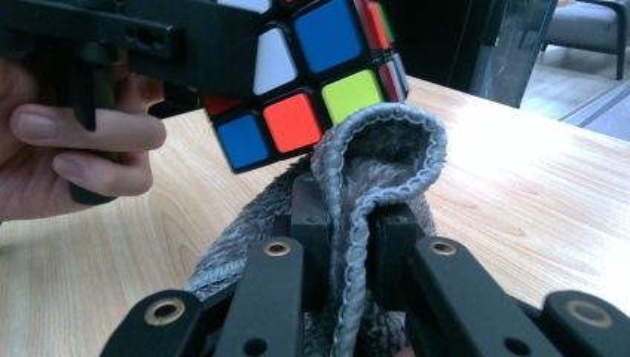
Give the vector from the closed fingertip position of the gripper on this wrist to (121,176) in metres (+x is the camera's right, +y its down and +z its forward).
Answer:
(-0.105, -0.008, 0.047)

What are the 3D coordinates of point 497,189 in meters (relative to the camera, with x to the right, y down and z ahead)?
(0.173, 0.011, 0.305)

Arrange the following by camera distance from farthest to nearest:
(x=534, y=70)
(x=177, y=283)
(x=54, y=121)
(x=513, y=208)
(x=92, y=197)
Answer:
(x=534, y=70) > (x=513, y=208) > (x=177, y=283) > (x=92, y=197) > (x=54, y=121)

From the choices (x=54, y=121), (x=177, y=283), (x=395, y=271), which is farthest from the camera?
(x=177, y=283)

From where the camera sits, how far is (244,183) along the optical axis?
0.325m

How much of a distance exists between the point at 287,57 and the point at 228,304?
63 millimetres

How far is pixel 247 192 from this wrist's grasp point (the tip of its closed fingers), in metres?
0.213

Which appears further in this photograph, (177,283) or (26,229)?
(26,229)

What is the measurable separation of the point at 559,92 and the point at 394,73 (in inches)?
106.21

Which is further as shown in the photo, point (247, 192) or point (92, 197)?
point (247, 192)

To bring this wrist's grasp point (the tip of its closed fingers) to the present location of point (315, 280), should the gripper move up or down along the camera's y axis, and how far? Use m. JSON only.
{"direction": "down", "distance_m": 0.018}

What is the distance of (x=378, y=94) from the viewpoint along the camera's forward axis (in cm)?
8.9

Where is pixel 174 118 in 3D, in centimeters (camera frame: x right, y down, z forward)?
(-20.2, -8.7, 46.7)

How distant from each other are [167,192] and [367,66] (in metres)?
0.284

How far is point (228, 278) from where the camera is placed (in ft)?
0.305

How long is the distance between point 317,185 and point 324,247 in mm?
21

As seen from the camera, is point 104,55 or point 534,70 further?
point 534,70

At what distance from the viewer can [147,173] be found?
0.574 ft

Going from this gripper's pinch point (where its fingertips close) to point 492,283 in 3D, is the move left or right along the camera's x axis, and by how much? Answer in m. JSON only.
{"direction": "right", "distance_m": 0.025}

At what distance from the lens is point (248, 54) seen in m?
0.087

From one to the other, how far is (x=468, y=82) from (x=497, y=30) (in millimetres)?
209

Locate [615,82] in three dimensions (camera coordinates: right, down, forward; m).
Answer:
(2.161, -0.685, 2.301)

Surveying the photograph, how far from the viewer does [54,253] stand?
25.4cm

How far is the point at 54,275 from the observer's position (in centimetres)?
23.6

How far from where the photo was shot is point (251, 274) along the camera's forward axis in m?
0.062

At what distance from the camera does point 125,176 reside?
0.162 m

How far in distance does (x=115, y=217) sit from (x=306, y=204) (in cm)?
27.2
